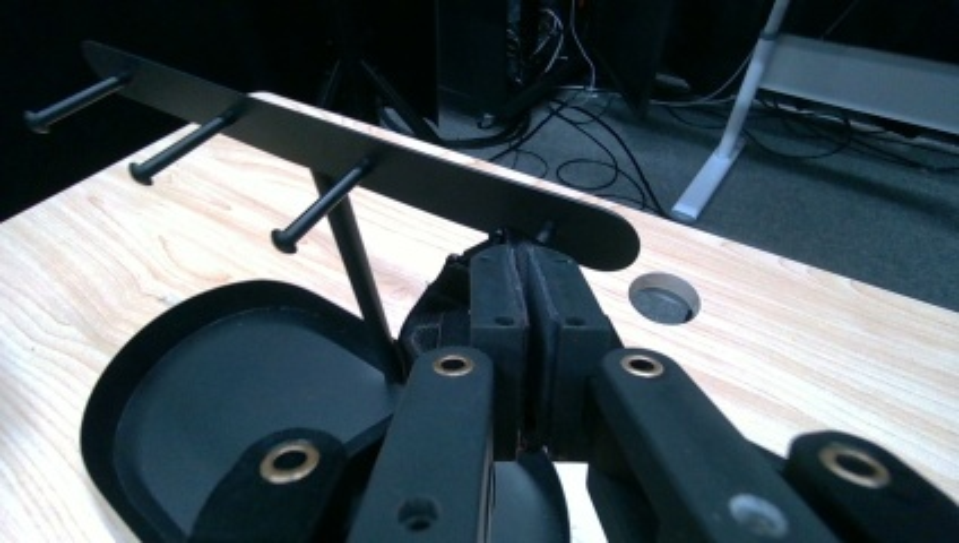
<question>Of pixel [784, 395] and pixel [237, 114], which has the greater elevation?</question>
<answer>pixel [237, 114]</answer>
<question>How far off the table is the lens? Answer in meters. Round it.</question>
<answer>0.28 m</answer>
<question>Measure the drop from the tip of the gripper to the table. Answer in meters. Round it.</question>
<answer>0.19 m</answer>
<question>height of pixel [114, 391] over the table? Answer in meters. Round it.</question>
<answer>0.02 m</answer>
